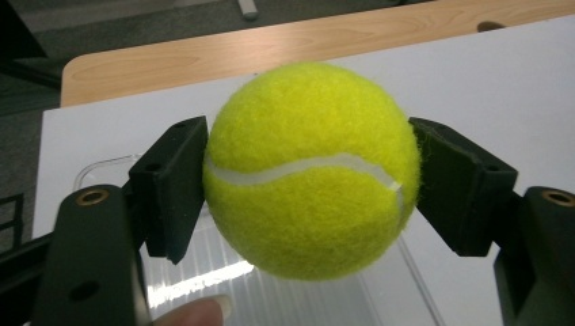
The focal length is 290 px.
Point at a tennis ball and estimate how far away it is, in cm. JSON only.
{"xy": [312, 159], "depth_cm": 7.8}
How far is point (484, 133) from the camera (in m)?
0.283
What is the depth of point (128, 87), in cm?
31.3
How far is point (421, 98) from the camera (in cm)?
30.0
